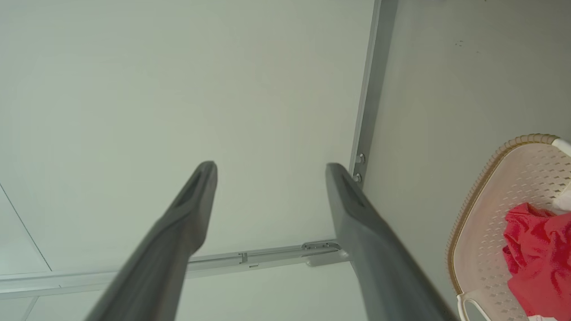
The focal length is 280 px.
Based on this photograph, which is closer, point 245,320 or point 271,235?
point 245,320

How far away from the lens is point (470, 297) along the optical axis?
1.487ft

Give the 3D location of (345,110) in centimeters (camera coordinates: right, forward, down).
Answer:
(18.9, 89.2, -16.0)

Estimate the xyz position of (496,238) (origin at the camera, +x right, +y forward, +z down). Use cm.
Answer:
(33.7, 46.8, 12.5)

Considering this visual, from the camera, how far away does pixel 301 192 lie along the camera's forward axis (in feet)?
3.377

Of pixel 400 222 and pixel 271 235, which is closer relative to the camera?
pixel 400 222

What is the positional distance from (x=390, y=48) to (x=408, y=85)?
0.468ft

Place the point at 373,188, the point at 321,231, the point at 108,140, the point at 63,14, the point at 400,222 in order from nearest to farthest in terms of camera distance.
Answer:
the point at 63,14, the point at 108,140, the point at 400,222, the point at 373,188, the point at 321,231

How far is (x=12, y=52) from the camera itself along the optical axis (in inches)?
24.46

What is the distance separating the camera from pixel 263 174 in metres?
0.958

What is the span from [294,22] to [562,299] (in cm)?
72.6

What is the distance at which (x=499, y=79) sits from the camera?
1.695ft

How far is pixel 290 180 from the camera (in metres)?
0.993

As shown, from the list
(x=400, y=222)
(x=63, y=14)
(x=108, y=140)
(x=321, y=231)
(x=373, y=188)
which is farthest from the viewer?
(x=321, y=231)

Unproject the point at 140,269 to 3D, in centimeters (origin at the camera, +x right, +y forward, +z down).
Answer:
(-3.5, 6.6, 2.7)

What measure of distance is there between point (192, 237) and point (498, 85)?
62.4cm

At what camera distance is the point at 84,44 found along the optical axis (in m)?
0.650

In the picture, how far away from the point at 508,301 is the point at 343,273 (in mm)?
618

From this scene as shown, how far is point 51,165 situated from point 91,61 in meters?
0.374

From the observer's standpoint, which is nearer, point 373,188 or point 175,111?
point 175,111

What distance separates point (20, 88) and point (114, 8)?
353mm

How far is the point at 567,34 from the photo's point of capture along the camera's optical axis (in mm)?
401

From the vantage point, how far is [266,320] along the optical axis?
2.841 feet
